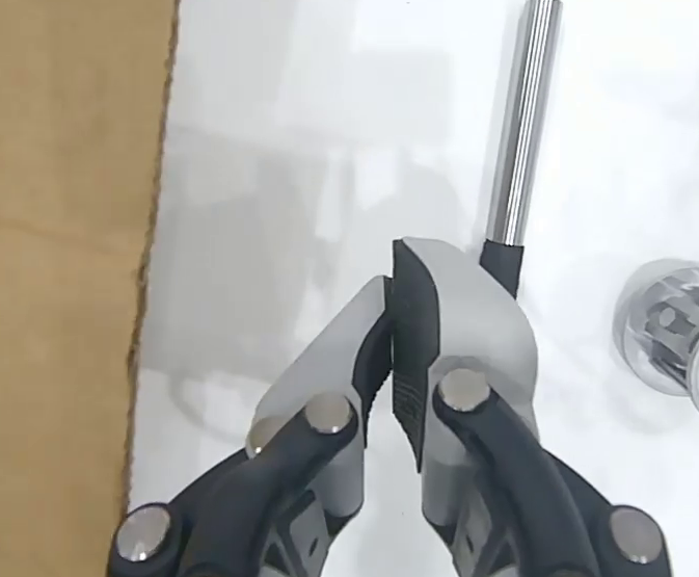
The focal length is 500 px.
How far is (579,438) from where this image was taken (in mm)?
241

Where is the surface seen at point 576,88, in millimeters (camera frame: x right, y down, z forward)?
(100, -87, 207)

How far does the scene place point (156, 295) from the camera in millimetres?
273

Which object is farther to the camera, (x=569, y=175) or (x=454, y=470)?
(x=569, y=175)

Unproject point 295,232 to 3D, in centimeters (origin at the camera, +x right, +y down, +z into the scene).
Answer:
(-2.7, -2.6, 25.1)

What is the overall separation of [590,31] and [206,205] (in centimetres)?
19.8

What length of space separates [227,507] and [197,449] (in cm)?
23.2

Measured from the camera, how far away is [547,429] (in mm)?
244

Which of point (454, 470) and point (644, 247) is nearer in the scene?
point (454, 470)

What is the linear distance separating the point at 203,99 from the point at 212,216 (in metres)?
0.06

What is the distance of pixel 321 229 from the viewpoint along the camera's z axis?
0.815 feet

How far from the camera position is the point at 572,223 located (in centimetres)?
22.0

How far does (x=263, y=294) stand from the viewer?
262 millimetres

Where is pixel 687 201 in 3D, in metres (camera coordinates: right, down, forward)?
(0.151, -0.037, 0.206)

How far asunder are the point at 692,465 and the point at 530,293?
0.12m

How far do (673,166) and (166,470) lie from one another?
29.9cm

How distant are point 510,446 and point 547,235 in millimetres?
171

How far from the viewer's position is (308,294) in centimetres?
25.7

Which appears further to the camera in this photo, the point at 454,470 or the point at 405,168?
the point at 405,168

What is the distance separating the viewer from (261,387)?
274 mm

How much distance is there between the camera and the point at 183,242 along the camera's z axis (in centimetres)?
26.4
